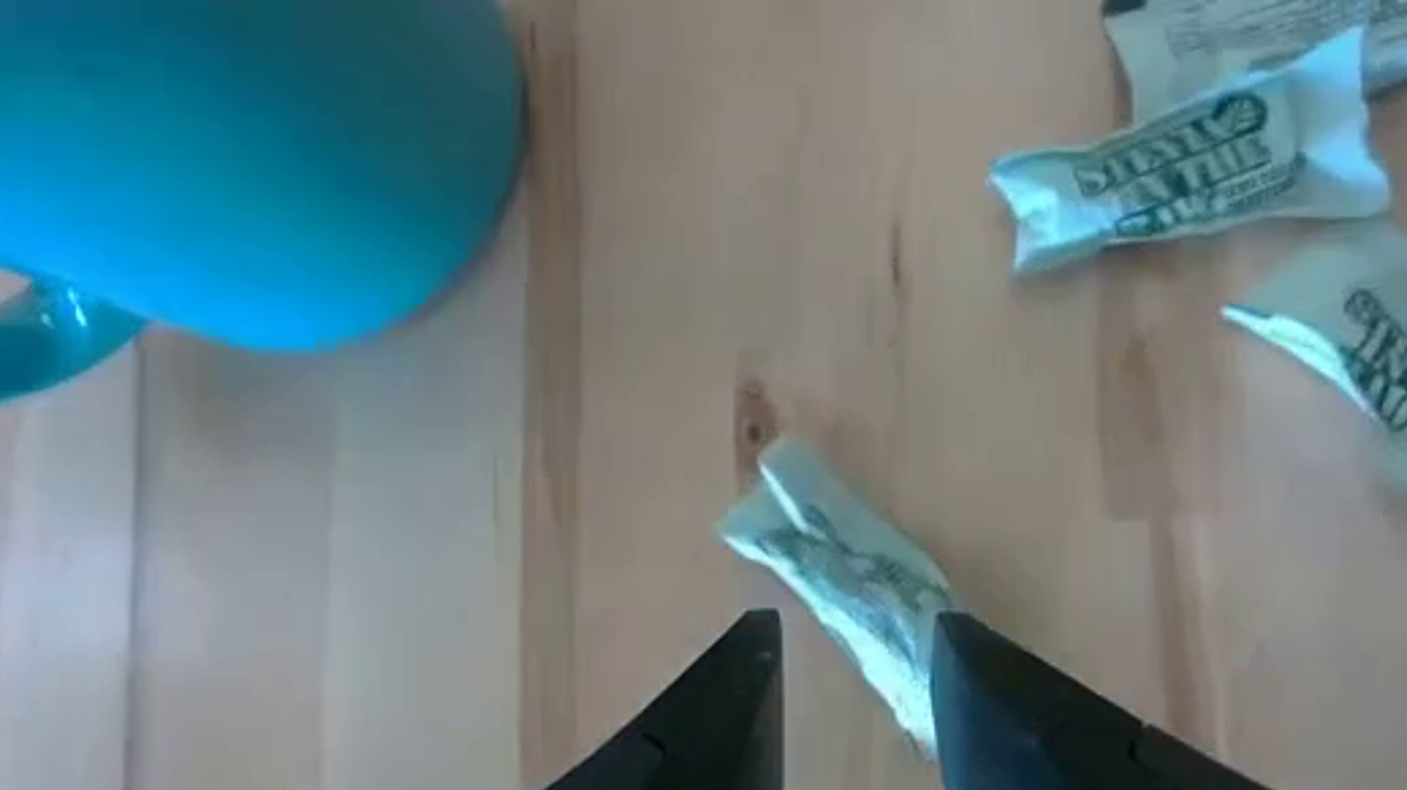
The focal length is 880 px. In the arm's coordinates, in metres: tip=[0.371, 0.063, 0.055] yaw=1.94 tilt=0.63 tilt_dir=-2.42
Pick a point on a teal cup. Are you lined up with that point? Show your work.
Teal cup: at (202, 123)
Going straight down, the gripper lands at: (898, 663)
Gap right in the picture ≈ -0.084 m
Gap up in the picture ≈ 0.070 m
Picture right, in the arm's axes = (cos(yaw), sin(yaw)) = (cos(1.94), sin(1.94)) = (-0.361, 0.933)
Picture up, in the arm's axes = (-sin(yaw), cos(yaw)) = (-0.933, -0.361)
Move = gap right · picture right + gap up · picture up = -0.084 · (-0.361, 0.933) + 0.070 · (-0.933, -0.361) = (-0.035, -0.104) m
Goal = tip + move = (0.371, 0.063) + (-0.035, -0.104) = (0.336, -0.041) m
Length of the move = √((-0.035)² + (-0.104)²) = 0.110 m
Lined up (within 0.02 m)? 0.110 ≥ 0.02, so no
